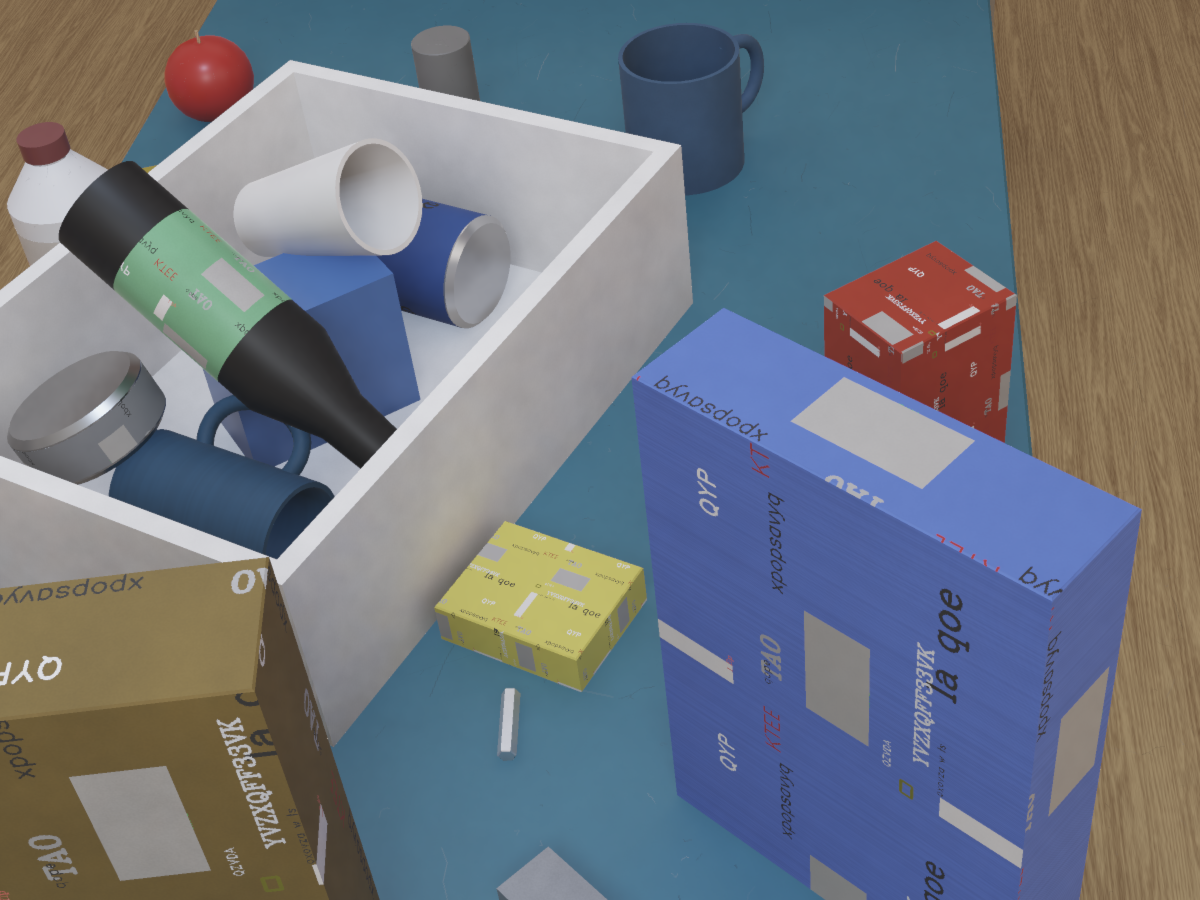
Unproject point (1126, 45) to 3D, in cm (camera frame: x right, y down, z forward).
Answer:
(86.0, -66.1, 279.6)

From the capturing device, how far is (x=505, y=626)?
2.905ft

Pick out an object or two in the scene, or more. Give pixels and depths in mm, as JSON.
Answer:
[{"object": "can", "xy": [88, 417], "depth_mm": 925}, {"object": "mug", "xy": [691, 103], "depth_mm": 1161}]

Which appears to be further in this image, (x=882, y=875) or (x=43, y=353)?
(x=43, y=353)

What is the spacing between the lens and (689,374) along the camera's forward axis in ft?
2.129

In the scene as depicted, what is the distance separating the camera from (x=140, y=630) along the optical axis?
0.546m

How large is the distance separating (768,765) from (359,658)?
0.768 ft

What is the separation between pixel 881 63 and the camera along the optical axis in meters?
1.318

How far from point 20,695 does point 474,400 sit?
1.317 ft

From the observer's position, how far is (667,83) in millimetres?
1152

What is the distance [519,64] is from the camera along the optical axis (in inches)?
53.99

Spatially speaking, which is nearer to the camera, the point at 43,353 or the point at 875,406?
the point at 875,406

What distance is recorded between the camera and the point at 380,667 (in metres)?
0.891

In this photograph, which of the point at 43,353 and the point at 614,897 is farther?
the point at 43,353

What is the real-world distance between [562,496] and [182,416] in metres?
0.259

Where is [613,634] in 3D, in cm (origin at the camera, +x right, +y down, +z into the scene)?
(0.7, 9.7, 89.7)

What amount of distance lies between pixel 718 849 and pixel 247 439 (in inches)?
15.23

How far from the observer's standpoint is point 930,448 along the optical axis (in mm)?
606
